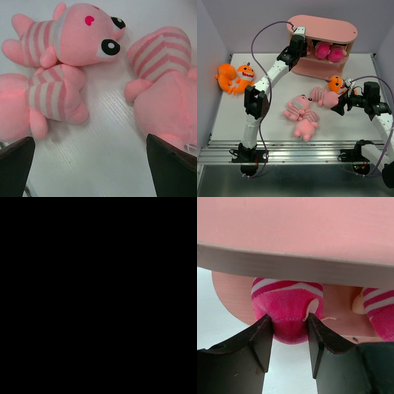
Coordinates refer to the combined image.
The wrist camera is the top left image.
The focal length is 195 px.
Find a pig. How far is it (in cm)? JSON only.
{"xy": [174, 88], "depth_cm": 24.3}
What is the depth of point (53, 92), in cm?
28.0
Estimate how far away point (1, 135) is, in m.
0.296
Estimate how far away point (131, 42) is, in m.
0.355
